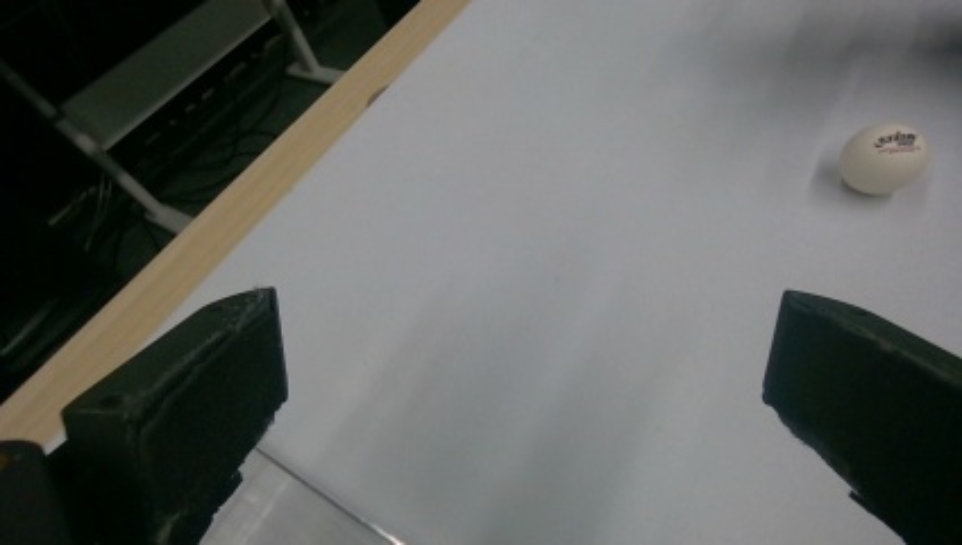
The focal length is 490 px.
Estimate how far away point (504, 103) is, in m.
0.413
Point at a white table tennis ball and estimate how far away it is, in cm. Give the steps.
Position in the image: (885, 151)
Edges: (868, 128), (897, 186)
Apparent span = √((897 - 868)² + (186 - 128)²) = 65 px
Real span ≈ 3.6 cm
Distance from the camera = focal length × real span / apparent span = 490 × 3.6 / 65 = 27.1 cm
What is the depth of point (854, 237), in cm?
27.9
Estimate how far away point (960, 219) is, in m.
0.272
